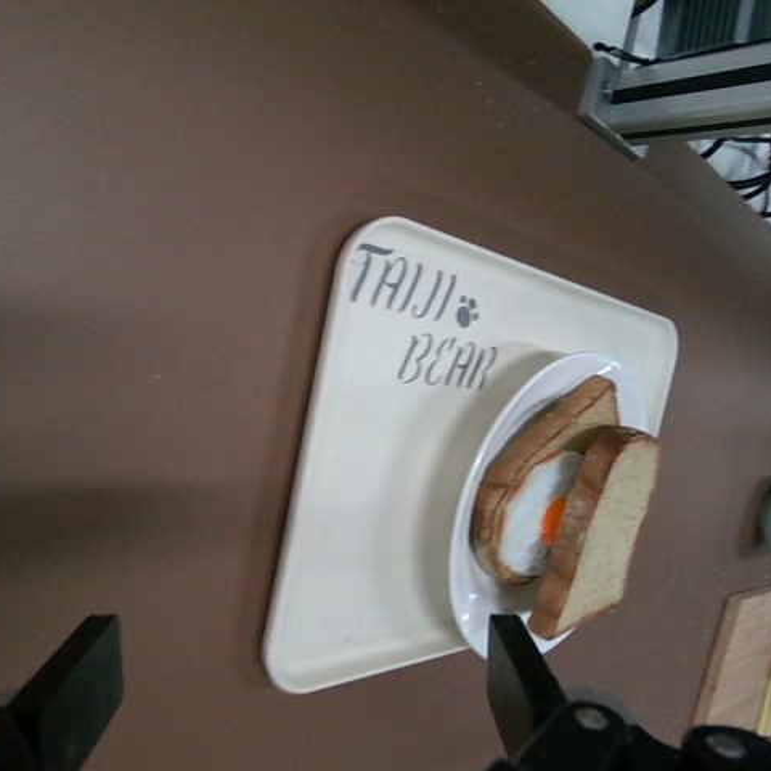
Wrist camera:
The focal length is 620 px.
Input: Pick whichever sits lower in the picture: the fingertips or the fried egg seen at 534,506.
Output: The fingertips
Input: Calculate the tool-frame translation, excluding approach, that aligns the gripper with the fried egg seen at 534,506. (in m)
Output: Right by 0.134 meters, down by 0.034 meters
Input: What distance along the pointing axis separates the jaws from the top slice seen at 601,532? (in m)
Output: About 0.245 meters
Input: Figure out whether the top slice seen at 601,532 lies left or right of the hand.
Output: Right
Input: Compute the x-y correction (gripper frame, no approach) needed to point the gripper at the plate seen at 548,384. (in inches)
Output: Right by 5.7 inches, up by 1.8 inches
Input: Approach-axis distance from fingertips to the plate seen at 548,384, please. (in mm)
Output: About 251 millimeters
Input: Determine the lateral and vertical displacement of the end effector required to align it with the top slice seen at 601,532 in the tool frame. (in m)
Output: Right by 0.180 meters, down by 0.052 meters
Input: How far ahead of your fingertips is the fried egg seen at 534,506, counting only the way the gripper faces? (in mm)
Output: About 243 millimeters
